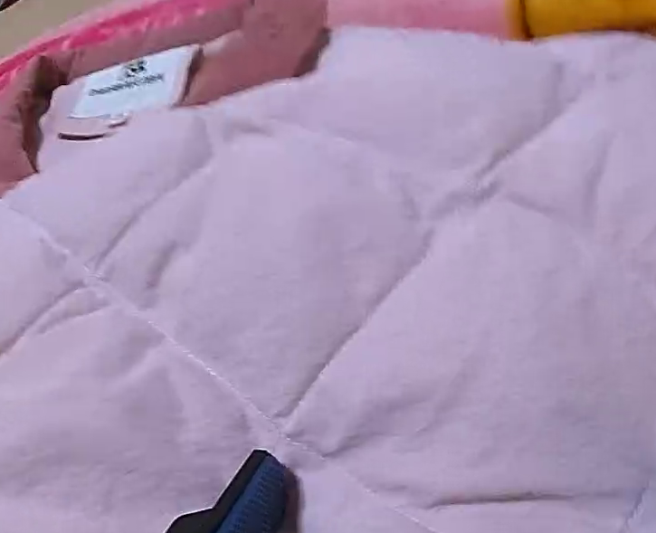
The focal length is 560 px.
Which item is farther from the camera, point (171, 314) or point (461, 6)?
point (461, 6)

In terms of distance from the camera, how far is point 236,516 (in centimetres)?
8.8

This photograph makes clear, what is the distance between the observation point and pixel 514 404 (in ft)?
0.318

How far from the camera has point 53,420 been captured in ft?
0.383

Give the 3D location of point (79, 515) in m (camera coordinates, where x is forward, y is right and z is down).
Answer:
(0.106, -0.059, 0.052)

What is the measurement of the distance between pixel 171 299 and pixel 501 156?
90mm

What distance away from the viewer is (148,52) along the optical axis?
30.8 cm

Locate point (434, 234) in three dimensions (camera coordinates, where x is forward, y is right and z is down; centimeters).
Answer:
(12.6, 2.4, -0.7)

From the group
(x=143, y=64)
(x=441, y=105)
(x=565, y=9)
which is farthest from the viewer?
(x=143, y=64)

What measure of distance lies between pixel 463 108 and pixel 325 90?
47mm

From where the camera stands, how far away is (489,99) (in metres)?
0.149

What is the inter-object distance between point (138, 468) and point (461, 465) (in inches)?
2.70

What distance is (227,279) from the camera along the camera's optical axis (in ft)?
0.431

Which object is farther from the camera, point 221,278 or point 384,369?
point 221,278

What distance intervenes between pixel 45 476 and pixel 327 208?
0.307 ft

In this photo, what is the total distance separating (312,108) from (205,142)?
0.034 metres

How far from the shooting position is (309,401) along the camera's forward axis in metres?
0.110

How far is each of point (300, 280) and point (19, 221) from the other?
11.0 centimetres

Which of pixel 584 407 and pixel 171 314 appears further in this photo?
pixel 171 314

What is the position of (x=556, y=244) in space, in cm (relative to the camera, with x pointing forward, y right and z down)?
(11.4, 4.9, -0.5)

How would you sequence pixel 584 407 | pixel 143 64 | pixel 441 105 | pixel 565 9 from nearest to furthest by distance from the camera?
pixel 584 407 < pixel 441 105 < pixel 565 9 < pixel 143 64

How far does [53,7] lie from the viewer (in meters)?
0.719

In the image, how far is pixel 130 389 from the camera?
0.395 feet
